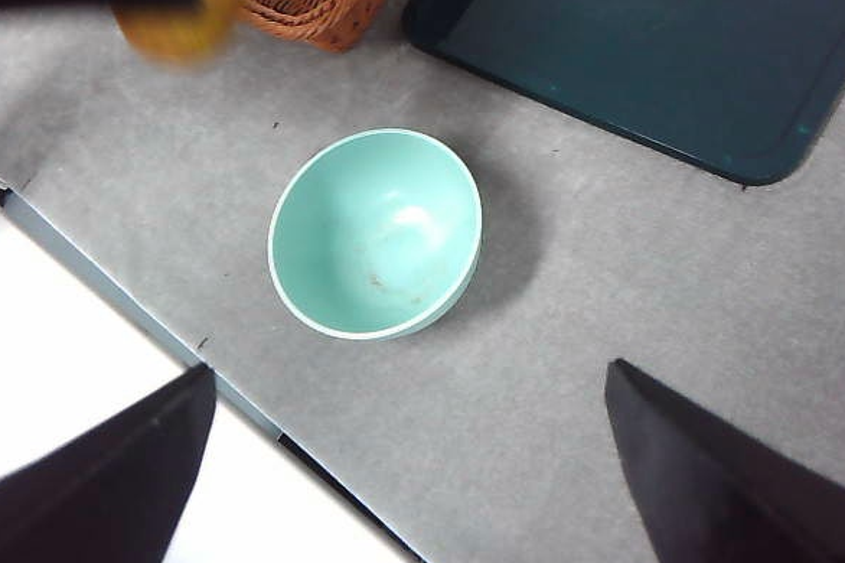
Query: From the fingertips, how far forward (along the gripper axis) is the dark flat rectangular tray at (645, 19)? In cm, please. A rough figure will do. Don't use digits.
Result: thirty-two centimetres
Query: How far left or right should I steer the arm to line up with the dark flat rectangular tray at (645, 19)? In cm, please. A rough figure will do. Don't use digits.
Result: right: fourteen centimetres
